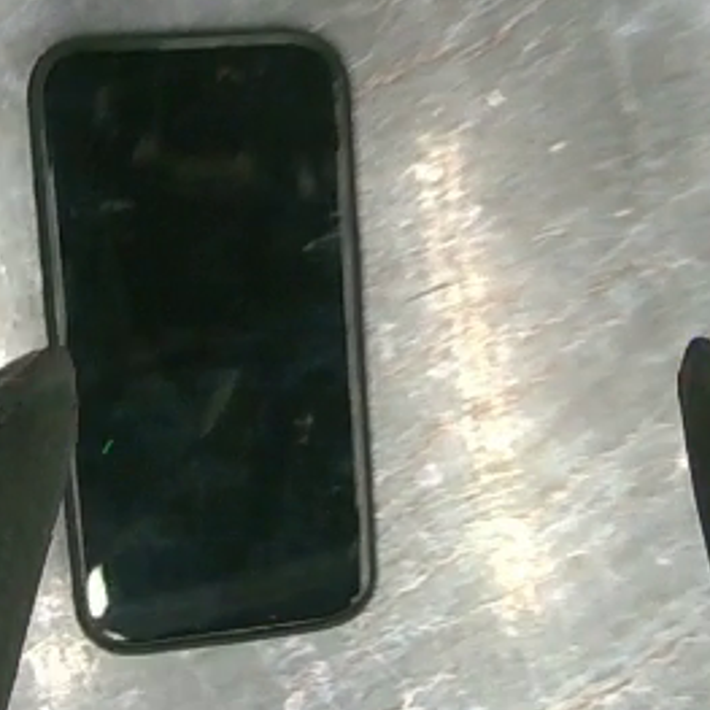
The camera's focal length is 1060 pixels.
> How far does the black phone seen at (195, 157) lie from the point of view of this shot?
It's about 24.9 cm away.
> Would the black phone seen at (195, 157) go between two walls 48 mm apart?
no
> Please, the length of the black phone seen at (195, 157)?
I'd say 14.8 cm.
